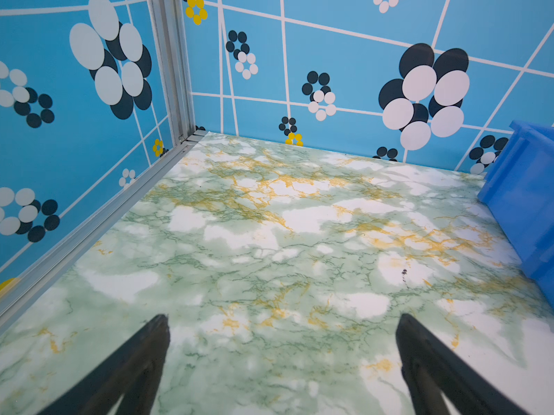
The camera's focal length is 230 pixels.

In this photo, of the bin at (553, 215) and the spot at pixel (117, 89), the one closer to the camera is the bin at (553, 215).
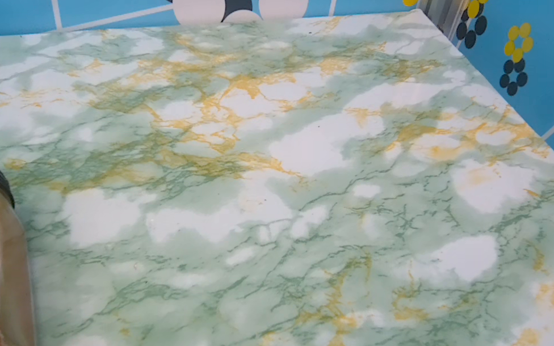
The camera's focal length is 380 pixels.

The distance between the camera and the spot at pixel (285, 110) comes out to twelve inches.
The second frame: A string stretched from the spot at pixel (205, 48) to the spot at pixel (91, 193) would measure seven inches.
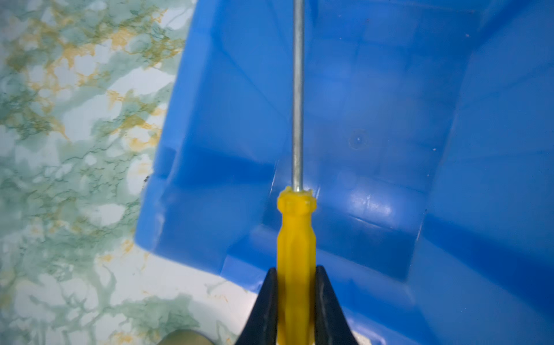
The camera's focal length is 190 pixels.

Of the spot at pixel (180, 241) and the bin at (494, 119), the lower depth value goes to the spot at pixel (180, 241).
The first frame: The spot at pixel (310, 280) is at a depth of nine inches.
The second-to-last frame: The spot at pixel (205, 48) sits fourteen inches from the camera.
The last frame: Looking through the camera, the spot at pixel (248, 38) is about four inches away.
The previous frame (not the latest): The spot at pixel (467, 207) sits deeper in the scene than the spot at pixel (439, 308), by two inches.
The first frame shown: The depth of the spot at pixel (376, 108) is seventeen inches.
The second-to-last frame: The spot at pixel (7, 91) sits eleven inches from the camera.
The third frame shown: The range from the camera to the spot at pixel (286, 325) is three inches.
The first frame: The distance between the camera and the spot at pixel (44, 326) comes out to seven inches.
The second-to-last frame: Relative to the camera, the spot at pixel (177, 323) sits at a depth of seven inches.
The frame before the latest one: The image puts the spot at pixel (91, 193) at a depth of nine inches.
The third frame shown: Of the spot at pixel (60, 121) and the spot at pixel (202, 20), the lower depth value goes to the spot at pixel (202, 20).
